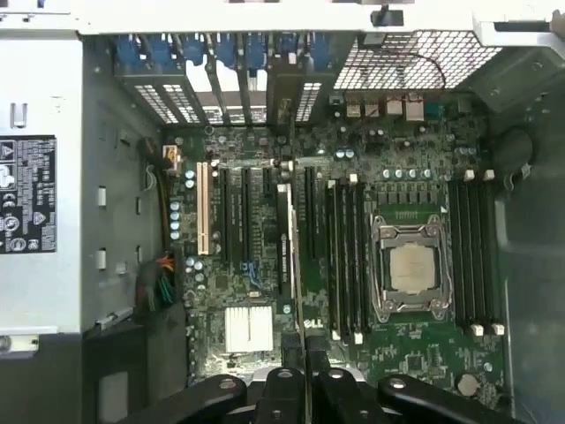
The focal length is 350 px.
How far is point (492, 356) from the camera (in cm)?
33.9
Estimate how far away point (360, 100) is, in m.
0.328
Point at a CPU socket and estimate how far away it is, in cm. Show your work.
Pixel: (410, 266)
Endpoints: (409, 225), (413, 311)
Apparent span = √((413 - 409)² + (311 - 225)²) = 86 px
Actual span ≈ 8.2 cm
Depth = focal length × actual span / apparent span = 350 × 8.2 / 86 = 33.4 cm
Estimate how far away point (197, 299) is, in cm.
33.2
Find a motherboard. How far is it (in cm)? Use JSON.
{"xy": [228, 364], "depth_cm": 32.8}
